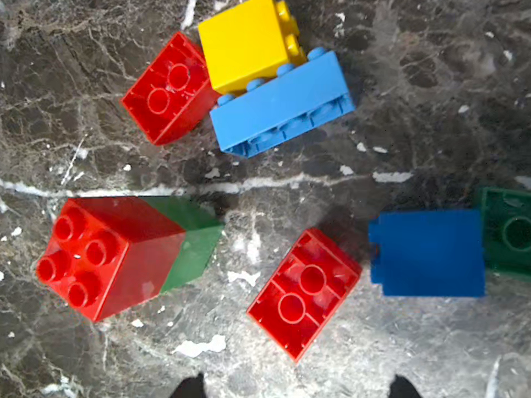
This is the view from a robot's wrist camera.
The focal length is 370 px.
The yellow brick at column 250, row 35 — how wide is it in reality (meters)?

0.046 m

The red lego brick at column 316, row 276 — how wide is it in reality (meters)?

0.032 m

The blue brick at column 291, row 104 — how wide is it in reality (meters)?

0.030 m

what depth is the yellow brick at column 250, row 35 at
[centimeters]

17.0 cm

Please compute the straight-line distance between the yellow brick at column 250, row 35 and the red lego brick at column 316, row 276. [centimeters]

10.8 cm

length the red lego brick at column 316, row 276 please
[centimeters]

5.0 cm

